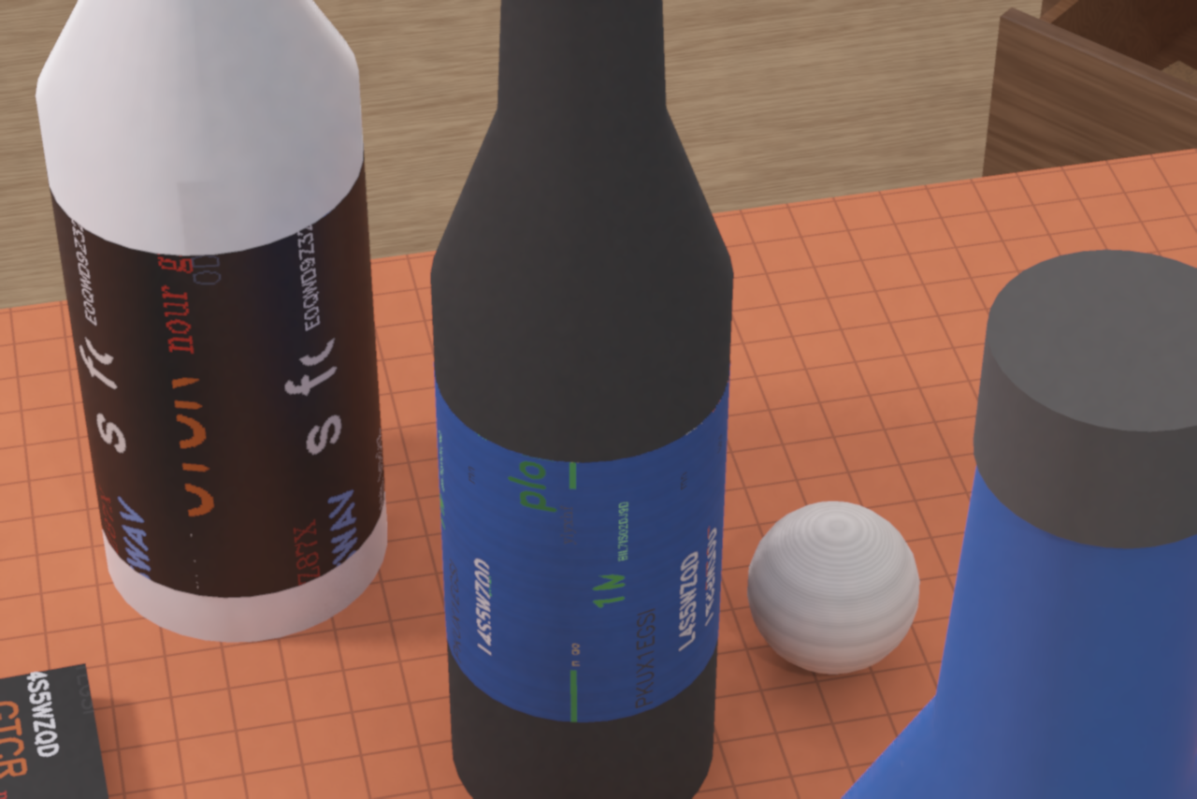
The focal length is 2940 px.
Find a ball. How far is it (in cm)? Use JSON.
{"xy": [833, 588], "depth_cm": 66.1}
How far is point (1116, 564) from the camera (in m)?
0.318
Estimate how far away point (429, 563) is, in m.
0.714
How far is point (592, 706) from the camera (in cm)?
62.0
